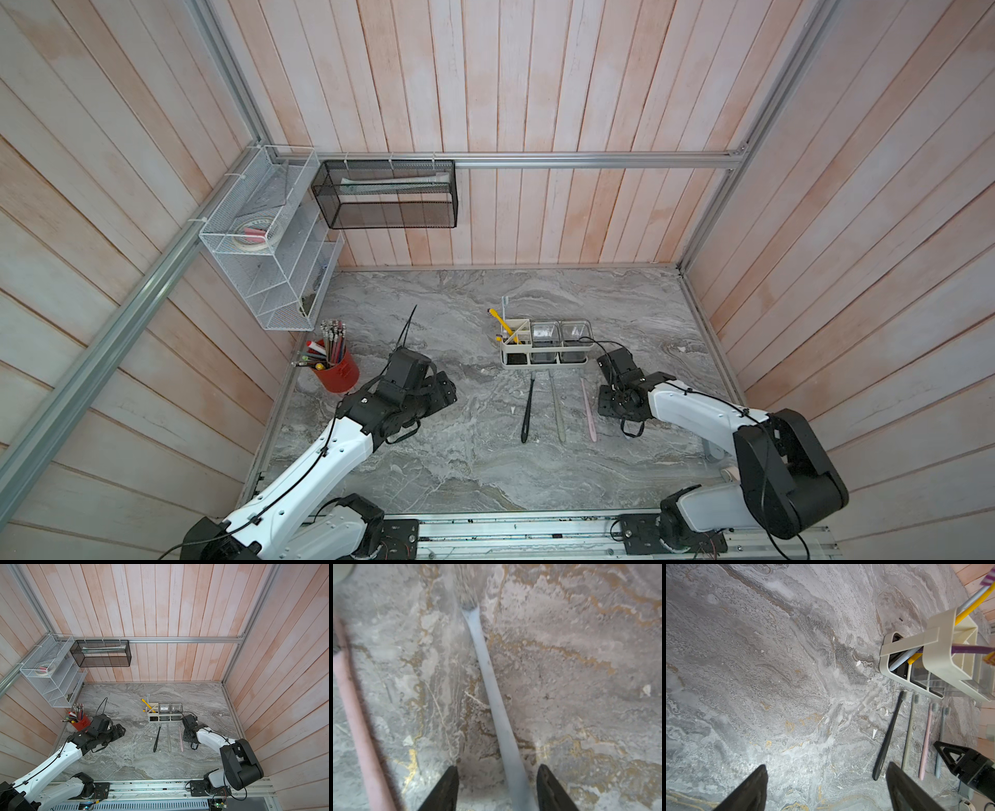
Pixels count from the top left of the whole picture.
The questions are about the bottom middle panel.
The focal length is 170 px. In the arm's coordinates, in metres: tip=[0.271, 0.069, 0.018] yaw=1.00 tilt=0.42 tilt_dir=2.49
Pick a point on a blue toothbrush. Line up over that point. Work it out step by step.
Blue toothbrush: pixel (497, 699)
Spot straight below the gripper: (499, 768)
Error right in the image ≈ -0.002 m
Error up in the image ≈ 0.039 m
Image right, in the arm's axes = (cos(yaw), sin(yaw)) = (cos(1.00), sin(1.00)) = (0.540, 0.841)
Image up, in the arm's axes = (-sin(yaw), cos(yaw)) = (-0.841, 0.540)
Move = error right × image right + error up × image up = -0.002 × (0.540, 0.841) + 0.039 × (-0.841, 0.540) = (-0.034, 0.019) m
New position = tip + move = (0.271, 0.069) + (-0.034, 0.019) = (0.237, 0.088) m
Length of the move = √((-0.034)² + 0.019²) = 0.039 m
Lined up already (within 0.02 m)? 0.039 ≥ 0.02, so no
